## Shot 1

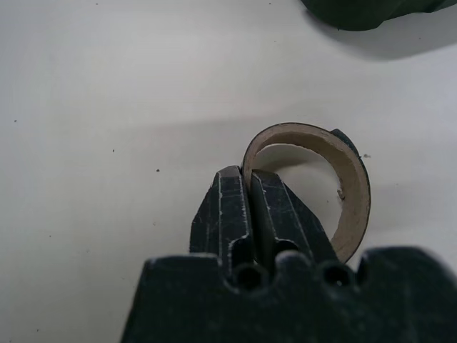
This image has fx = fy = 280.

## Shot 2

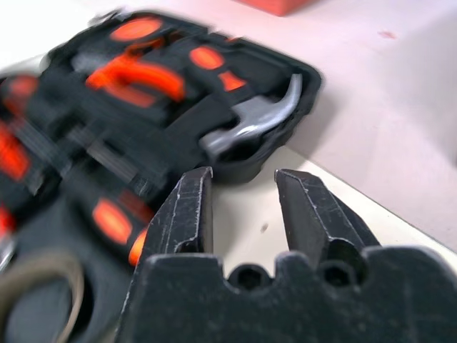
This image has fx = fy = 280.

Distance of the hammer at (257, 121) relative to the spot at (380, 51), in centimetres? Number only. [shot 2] 24.6
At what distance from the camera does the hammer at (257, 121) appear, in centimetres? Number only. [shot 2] 19.8
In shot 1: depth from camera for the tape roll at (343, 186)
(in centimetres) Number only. 11.5
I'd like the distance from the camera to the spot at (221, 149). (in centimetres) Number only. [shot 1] 12.1
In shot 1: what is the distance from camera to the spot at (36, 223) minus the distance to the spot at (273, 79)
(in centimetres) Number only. -2.4
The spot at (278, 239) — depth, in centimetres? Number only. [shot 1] 6.4
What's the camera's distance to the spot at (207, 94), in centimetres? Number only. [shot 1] 12.8
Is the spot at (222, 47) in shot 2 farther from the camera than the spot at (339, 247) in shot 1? yes
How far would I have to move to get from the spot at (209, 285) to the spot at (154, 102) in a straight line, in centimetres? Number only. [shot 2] 18.7
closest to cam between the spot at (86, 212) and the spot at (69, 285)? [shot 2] spot at (69, 285)
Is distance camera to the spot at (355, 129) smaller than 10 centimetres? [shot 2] no
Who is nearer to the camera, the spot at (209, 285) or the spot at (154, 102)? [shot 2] spot at (209, 285)
